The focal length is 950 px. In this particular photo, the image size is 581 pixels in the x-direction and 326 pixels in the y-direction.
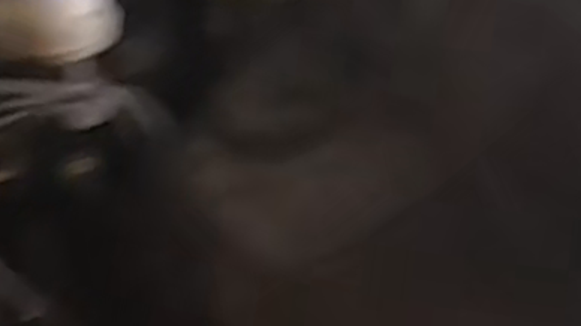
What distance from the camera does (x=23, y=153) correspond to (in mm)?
694

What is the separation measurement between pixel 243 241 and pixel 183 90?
0.20m

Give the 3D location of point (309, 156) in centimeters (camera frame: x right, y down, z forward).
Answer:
(1.2, -0.5, 63.4)

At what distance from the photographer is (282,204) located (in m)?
0.62

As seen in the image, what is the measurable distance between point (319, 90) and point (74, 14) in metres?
0.17

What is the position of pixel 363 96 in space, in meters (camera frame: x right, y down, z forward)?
(0.048, -0.044, 0.632)

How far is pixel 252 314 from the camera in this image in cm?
61.4

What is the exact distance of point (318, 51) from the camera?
653 mm

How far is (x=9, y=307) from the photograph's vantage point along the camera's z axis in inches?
25.64

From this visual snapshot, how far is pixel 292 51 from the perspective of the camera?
0.66 metres

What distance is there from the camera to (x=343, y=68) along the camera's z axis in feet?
2.10

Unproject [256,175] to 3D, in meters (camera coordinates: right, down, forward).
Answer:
(-0.022, 0.008, 0.636)

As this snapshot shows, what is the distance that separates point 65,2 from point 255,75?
0.514ft

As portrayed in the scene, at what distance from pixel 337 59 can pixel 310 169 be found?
7.9 cm

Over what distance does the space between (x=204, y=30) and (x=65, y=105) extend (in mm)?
161

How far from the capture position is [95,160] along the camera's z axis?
2.407ft

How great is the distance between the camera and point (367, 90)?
24.86 inches
